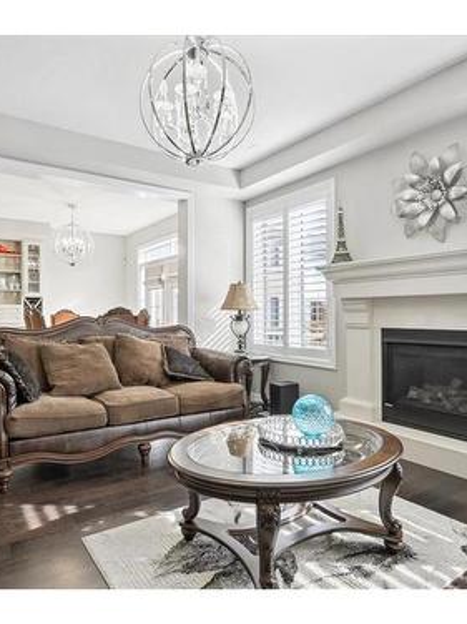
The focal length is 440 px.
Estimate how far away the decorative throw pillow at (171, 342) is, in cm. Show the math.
Opposite edges: (152, 335), (190, 348)
Physical size ≈ 38.0 cm
Size in the image = √((190 − 152)² + (348 − 335)²) = 40 px
Depth = focal length × physical size ÷ size in the image = 440 × 38.0 ÷ 40 = 418.0 cm
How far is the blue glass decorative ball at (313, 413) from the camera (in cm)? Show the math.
Opposite edges: (291, 415), (334, 415)
Physical size ≈ 19.7 cm
Size in the image = 334 − 291 = 43 px
Depth = focal length × physical size ÷ size in the image = 440 × 19.7 ÷ 43 = 201.6 cm
